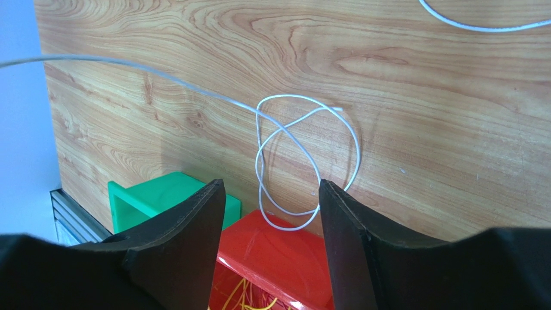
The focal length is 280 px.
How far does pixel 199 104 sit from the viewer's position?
0.952ft

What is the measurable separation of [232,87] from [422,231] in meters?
0.194

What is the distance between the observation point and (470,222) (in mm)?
173

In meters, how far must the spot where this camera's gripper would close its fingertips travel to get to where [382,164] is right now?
0.093

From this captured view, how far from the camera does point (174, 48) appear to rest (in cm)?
29.2

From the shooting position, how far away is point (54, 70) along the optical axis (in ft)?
1.576

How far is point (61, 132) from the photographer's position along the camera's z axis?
20.73 inches

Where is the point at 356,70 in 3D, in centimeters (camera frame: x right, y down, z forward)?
(5.8, -5.8, 19.2)

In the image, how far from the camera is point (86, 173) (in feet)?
1.645

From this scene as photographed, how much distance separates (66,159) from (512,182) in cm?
66.8

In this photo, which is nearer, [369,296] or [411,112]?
[369,296]

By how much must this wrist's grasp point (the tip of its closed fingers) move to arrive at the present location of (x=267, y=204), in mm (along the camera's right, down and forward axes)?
(-4, 31, 118)

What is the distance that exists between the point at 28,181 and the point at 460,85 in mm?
775

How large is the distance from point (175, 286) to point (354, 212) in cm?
6.1

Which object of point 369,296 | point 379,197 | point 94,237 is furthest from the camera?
point 94,237

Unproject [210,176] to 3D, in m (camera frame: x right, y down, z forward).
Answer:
(-0.067, 0.025, 0.306)

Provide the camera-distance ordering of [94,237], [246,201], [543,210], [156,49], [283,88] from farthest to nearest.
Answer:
1. [94,237]
2. [156,49]
3. [246,201]
4. [283,88]
5. [543,210]

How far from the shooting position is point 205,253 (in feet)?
0.354

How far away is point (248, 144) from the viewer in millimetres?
264

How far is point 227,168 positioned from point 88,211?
0.413 m

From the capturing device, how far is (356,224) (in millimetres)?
85

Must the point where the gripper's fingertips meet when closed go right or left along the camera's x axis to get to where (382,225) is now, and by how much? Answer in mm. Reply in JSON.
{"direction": "right", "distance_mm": 34}

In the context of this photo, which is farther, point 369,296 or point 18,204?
point 18,204

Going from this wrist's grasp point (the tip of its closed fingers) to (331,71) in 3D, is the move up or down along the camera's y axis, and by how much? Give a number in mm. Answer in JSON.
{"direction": "up", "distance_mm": 77}

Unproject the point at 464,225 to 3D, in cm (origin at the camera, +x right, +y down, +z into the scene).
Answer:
(12.3, 4.6, 17.6)

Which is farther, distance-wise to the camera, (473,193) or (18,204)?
(18,204)

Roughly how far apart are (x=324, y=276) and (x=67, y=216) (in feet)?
2.129
